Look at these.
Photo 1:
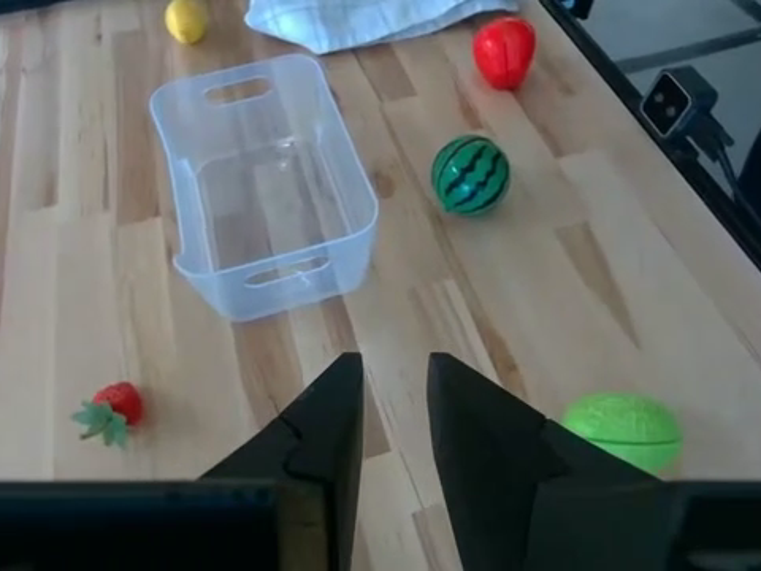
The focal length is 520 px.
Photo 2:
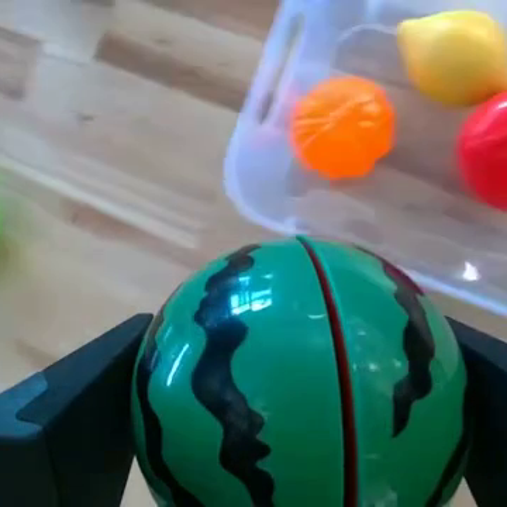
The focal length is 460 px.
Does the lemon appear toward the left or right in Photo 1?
left

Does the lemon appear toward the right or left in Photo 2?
right

